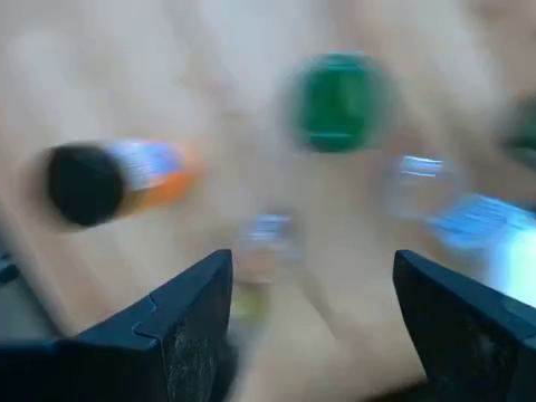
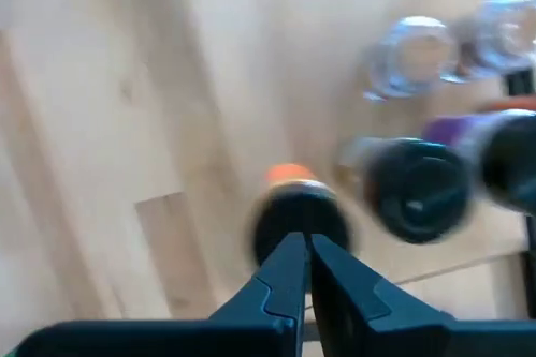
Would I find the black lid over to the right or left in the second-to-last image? left
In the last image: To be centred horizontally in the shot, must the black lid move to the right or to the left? left
